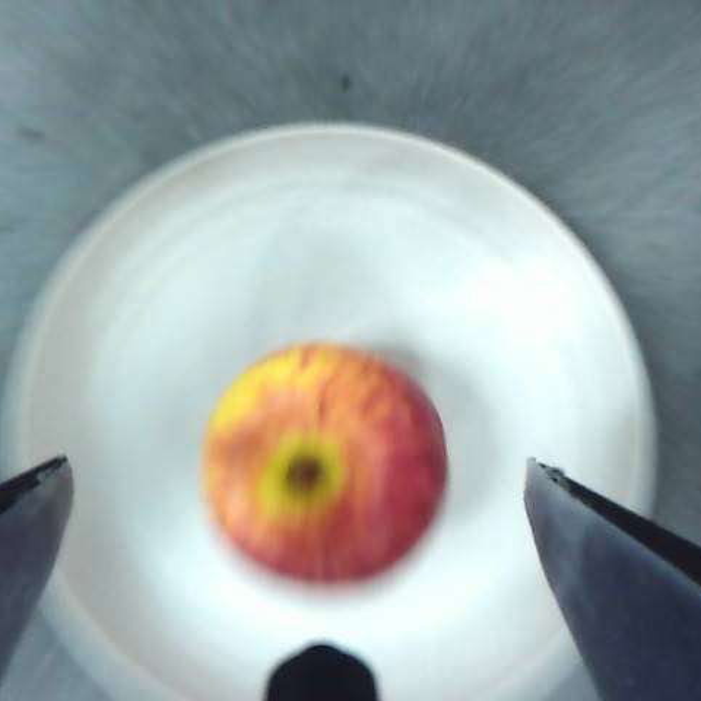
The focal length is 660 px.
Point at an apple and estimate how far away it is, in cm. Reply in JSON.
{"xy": [324, 460], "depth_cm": 16.6}
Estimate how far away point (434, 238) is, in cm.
22.8
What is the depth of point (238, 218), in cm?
23.4
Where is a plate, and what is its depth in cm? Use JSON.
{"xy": [463, 263], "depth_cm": 22.6}
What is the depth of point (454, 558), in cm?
21.8
